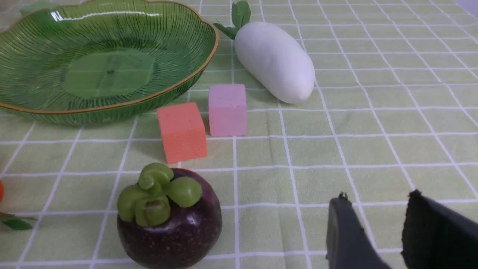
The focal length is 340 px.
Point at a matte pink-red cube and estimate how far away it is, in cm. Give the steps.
Position in the image: (183, 133)
Opposite edges: (177, 104), (188, 159)
Apparent size = sqrt((188 - 177)^2 + (159 - 104)^2) = 56 px
Actual size: about 4.8 cm
Distance from the camera = focal length * actual size / apparent size = 340 * 4.8 / 56 = 29.1 cm
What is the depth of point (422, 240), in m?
0.10
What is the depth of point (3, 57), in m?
0.36
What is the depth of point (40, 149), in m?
0.30
